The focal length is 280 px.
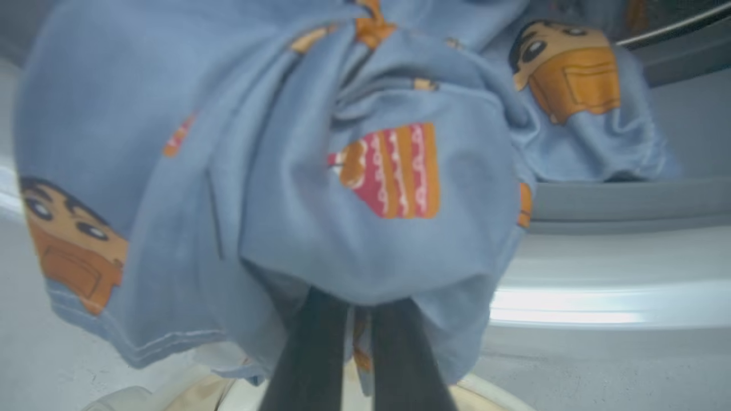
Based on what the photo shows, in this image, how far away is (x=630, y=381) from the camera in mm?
399

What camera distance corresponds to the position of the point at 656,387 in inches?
15.62

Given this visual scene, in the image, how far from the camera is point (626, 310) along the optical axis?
140 mm

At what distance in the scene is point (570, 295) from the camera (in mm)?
152

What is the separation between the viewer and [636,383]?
39.7cm

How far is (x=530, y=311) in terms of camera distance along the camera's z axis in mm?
160

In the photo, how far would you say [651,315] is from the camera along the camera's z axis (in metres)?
0.135

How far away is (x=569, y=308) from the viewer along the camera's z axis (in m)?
0.153
